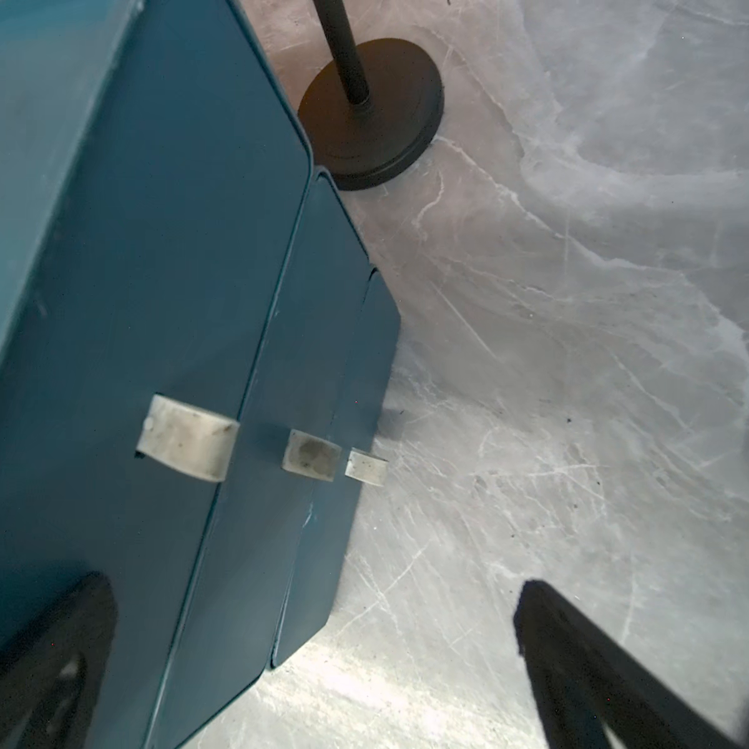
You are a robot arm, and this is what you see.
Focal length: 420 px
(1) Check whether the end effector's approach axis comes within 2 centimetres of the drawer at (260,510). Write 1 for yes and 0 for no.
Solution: 0
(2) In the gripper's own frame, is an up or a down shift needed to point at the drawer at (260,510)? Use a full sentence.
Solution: To aim directly at the drawer at (260,510), the end effector must shift, in its own frame, down.
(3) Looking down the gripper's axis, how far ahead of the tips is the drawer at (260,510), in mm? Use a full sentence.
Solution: To be level with the drawer at (260,510), the gripper must still advance 56 millimetres.
